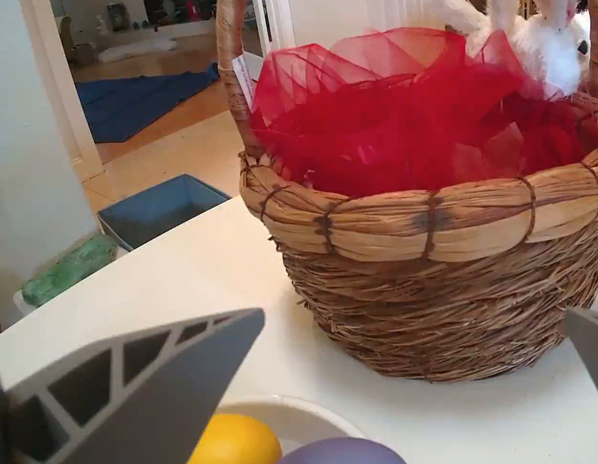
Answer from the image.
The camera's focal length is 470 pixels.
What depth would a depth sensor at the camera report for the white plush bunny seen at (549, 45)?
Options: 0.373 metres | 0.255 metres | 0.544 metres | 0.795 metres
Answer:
0.255 metres
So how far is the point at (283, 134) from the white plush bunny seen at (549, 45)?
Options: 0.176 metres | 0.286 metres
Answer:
0.176 metres
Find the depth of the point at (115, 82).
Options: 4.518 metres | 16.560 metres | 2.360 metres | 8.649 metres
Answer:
4.518 metres
